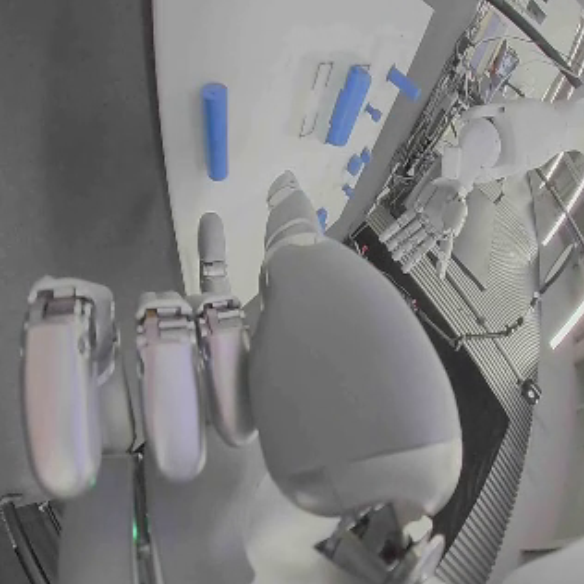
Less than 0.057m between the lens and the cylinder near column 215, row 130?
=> no
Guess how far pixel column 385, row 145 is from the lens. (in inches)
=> 19.9in
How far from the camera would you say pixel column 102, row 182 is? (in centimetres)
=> 10.2cm
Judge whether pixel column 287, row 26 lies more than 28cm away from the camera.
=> no
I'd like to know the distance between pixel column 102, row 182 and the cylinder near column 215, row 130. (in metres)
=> 0.066m
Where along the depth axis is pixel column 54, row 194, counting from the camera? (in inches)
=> 3.2in
